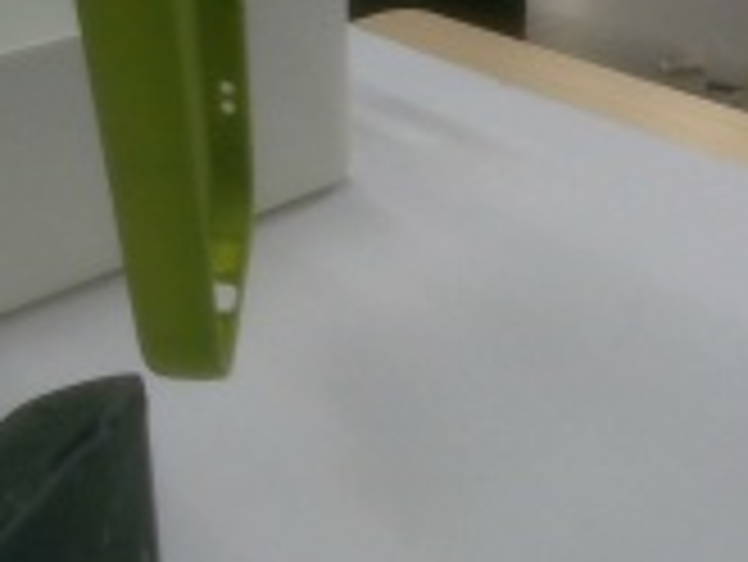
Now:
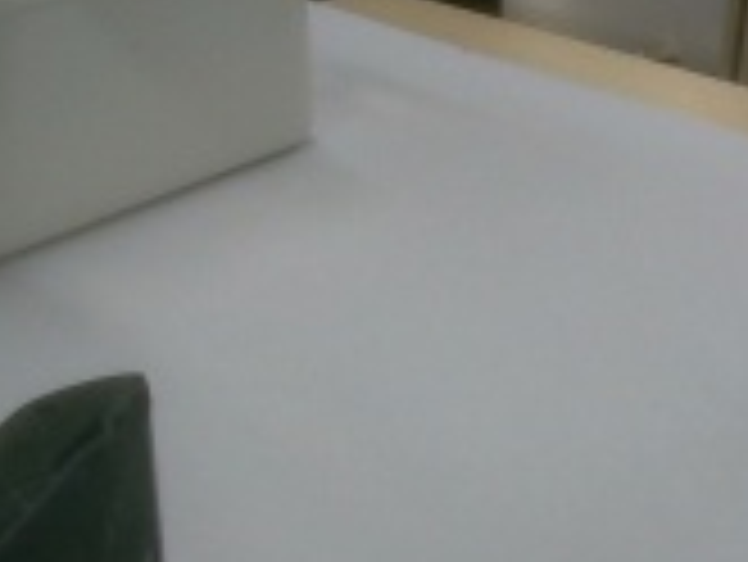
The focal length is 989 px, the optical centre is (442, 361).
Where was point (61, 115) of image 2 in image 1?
[94, 159]
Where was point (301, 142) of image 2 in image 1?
[337, 183]
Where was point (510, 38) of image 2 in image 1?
[539, 65]
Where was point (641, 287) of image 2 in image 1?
[696, 355]
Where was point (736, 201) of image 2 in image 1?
out of view
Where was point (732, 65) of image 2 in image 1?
out of view
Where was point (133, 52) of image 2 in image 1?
hidden
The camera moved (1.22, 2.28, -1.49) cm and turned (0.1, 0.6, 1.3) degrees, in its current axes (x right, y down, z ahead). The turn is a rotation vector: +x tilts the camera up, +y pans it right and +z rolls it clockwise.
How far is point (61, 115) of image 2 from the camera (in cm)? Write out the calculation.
In image 1: (94, 159)
Lens distortion: small
With the camera's turn undone = (94, 159) rotated by (-0.1, -0.6, -1.3) degrees = (78, 168)
Parallax in y = 168 - 115 = 53 px
Pixels from centre = 168 - 361 = -193 px
Depth = (focal length * move down - pixels from centre * move ahead) / parallax = (989 * 2.28 - (-193) * (-1.49)) / 53 = (2254.92 - 287.57) / 53 = 1967.35 / 53 = 37.1 cm
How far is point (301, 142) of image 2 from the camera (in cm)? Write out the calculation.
In image 1: (337, 183)
Lens distortion: small
With the camera's turn undone = (337, 183) rotated by (-0.1, -0.6, -1.3) degrees = (323, 187)
Parallax in y = 187 - 142 = 45 px
Pixels from centre = 187 - 361 = -174 px
Depth = (focal length * move down - pixels from centre * move ahead) / parallax = (989 * 2.28 - (-174) * (-1.49)) / 45 = (2254.92 - 259.26) / 45 = 1995.66 / 45 = 44.3 cm
